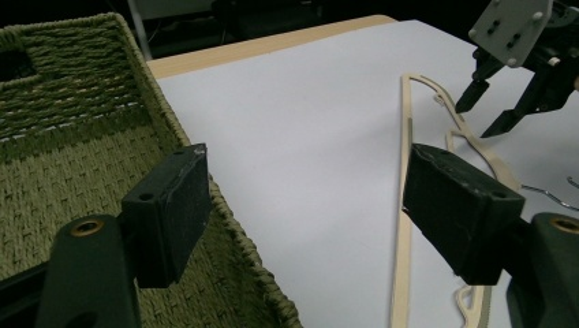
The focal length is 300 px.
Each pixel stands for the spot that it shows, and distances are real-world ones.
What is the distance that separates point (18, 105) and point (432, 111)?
508mm

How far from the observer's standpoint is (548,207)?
0.321 metres

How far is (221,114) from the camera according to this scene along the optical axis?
39.3 cm

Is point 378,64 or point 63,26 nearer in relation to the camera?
point 63,26

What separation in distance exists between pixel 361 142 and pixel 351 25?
1.373ft

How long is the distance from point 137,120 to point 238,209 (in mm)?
185

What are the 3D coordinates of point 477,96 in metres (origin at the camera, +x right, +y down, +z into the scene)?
(0.216, -0.077, 0.335)

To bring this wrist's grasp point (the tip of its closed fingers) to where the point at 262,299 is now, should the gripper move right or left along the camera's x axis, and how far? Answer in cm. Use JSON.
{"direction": "left", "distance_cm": 2.2}

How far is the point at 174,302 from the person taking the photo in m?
0.222

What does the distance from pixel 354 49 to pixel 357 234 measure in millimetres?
396

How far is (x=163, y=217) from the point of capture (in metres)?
0.070

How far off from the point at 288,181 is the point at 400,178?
4.96 inches

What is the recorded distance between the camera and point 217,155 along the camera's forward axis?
0.339 metres

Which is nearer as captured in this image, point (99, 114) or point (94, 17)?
point (94, 17)

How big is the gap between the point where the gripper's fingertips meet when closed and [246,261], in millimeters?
51

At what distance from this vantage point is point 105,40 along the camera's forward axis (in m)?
0.312

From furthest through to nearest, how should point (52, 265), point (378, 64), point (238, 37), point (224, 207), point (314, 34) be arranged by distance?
point (238, 37) → point (314, 34) → point (378, 64) → point (224, 207) → point (52, 265)

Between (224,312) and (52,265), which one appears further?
(224,312)

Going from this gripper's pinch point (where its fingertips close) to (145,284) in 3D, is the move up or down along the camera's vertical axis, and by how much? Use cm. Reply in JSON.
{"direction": "down", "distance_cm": 2.4}

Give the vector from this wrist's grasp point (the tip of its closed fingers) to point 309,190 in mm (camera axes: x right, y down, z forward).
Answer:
(11, 22, 198)

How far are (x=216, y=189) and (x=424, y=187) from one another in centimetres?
10.2

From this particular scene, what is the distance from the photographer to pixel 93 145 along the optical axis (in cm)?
33.1

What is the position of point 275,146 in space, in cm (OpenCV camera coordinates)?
(-1.5, -2.0, 35.4)

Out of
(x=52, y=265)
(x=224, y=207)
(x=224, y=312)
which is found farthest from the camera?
(x=224, y=312)

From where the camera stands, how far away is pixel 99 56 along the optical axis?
1.047 ft

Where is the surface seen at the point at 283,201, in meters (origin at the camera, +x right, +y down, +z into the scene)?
(-0.005, 0.038, 0.299)

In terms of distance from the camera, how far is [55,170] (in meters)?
0.303
